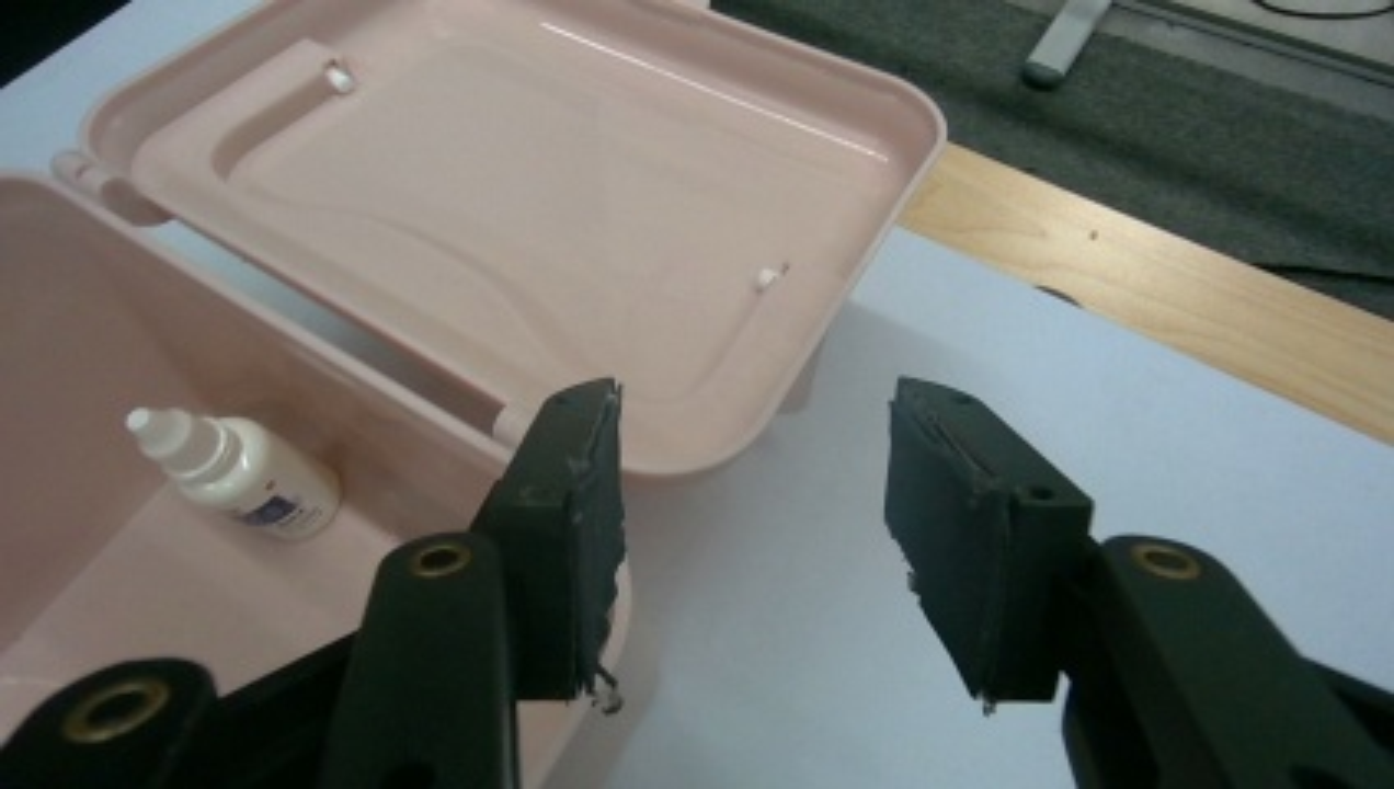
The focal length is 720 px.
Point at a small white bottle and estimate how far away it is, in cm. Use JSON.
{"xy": [238, 471], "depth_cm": 22.3}
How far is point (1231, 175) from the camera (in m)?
1.111
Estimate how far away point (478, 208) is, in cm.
22.1
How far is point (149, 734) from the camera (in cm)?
5.0
